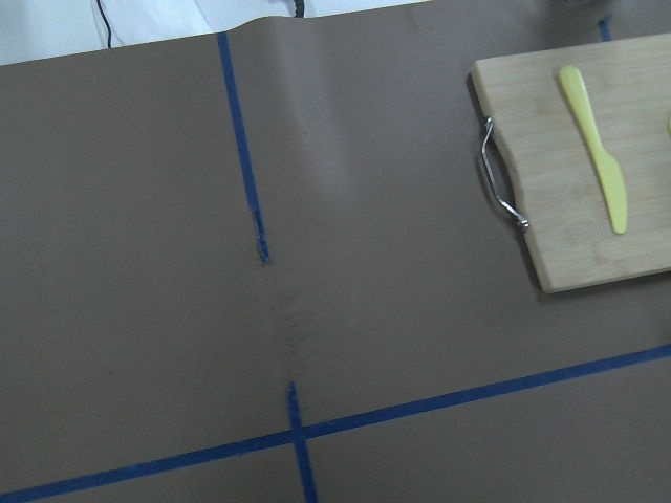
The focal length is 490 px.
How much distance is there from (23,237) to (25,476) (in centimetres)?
20.2

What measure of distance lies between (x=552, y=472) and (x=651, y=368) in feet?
0.420

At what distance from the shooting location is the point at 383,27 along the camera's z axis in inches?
20.16

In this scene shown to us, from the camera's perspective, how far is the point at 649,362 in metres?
0.423

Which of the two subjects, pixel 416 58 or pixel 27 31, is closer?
pixel 416 58

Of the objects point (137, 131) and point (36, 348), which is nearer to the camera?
point (36, 348)

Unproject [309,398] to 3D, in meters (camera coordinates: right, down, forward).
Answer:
(-0.022, 0.120, 0.406)

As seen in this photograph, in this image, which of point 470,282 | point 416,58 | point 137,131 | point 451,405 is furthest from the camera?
point 416,58

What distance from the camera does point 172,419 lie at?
0.399m

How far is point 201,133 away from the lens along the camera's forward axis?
0.471 meters

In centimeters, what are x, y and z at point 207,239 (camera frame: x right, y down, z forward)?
(-11.7, -1.4, 44.2)

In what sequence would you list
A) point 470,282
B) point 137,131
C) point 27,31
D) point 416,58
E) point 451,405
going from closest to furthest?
1. point 451,405
2. point 470,282
3. point 137,131
4. point 416,58
5. point 27,31

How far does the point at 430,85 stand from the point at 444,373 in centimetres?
28.4

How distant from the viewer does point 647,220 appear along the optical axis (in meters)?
0.444

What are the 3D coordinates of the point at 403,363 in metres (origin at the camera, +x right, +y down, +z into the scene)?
(0.057, 0.093, 0.417)

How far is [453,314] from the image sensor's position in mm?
430

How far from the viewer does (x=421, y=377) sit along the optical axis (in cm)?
41.4

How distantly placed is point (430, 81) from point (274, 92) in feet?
0.520

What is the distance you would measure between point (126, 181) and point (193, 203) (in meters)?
0.067

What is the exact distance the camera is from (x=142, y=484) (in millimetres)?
385

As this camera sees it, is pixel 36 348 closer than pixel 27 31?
Yes

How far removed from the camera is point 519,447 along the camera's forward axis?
1.315ft

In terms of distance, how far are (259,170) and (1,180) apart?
0.239 m
